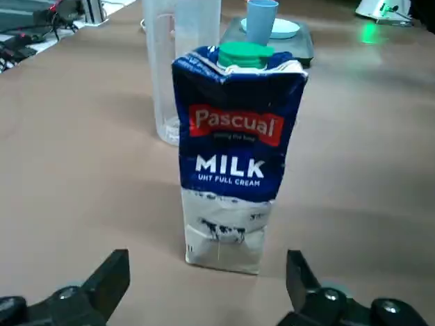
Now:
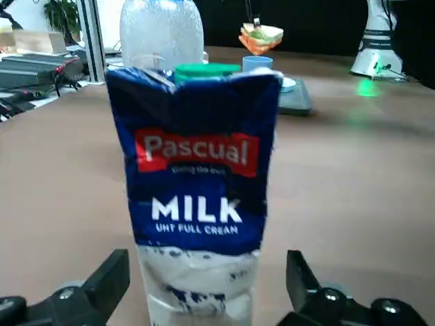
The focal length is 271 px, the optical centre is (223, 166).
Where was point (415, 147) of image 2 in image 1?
[409, 99]
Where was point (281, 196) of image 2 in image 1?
hidden
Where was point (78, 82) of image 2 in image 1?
[74, 23]
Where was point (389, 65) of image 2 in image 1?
[396, 7]
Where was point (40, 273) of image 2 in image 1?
[90, 208]
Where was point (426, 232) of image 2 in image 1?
[406, 176]
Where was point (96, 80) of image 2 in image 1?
[93, 21]
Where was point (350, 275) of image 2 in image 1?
[341, 210]
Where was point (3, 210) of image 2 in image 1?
[41, 156]
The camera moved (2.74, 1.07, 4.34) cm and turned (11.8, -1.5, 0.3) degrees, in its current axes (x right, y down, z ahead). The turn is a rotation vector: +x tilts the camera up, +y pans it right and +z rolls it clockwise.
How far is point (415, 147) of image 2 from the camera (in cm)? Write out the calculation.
Same point in image 1: (409, 99)
Lens distortion: small
With the camera's turn undone = (409, 99) rotated by (-11.8, 1.5, -0.3) degrees = (414, 154)
Shift in y = 154 - 147 = 7 px, too small to triangulate
Estimated depth ≈ 53.7 cm
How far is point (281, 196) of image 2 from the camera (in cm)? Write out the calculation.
Same point in image 1: hidden, so can't triangulate
Estimated depth ≈ 37.3 cm
